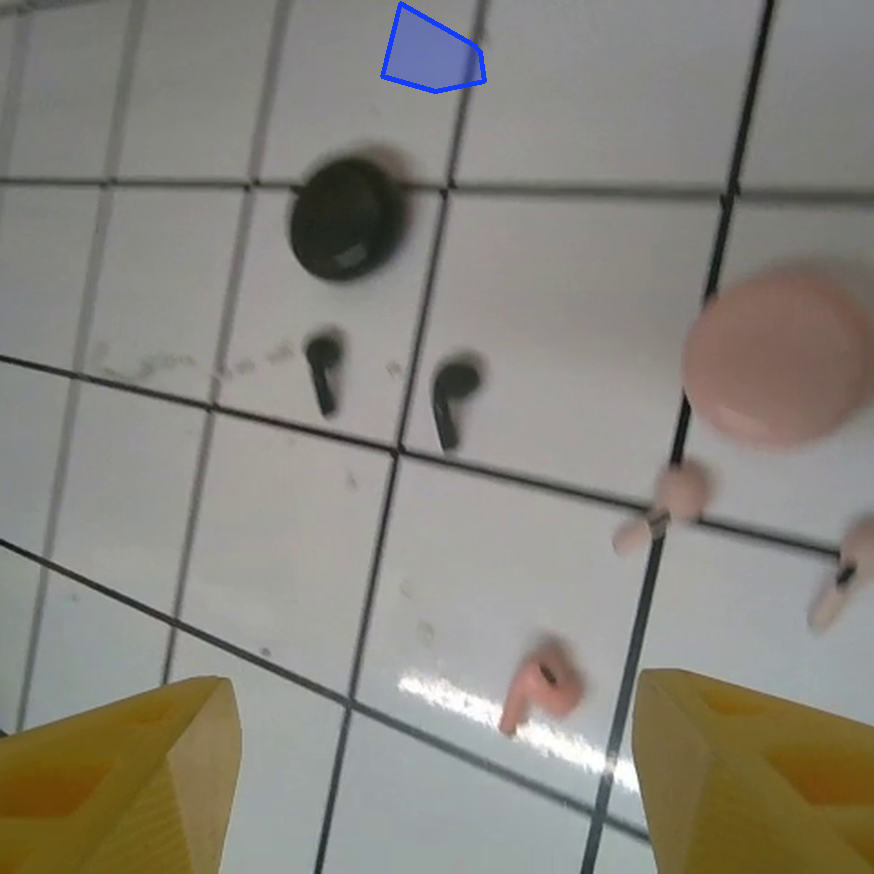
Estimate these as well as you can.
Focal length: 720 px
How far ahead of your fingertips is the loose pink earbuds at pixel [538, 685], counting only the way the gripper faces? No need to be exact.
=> 4 inches along the approach axis.
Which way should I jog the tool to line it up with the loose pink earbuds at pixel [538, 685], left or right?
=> The answer is right.
